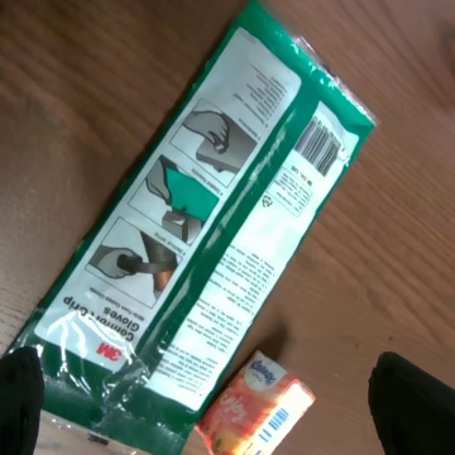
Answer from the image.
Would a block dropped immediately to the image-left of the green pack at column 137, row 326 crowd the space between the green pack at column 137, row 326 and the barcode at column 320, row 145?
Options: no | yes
no
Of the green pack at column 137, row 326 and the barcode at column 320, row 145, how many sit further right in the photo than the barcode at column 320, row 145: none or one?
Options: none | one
none
